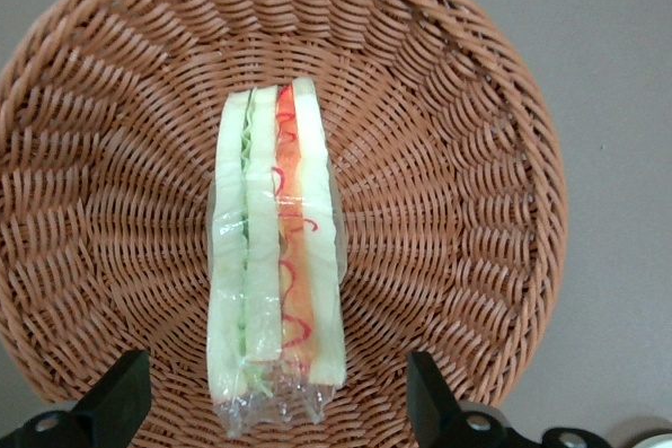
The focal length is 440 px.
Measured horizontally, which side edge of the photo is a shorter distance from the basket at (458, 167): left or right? right
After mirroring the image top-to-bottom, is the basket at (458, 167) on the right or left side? right
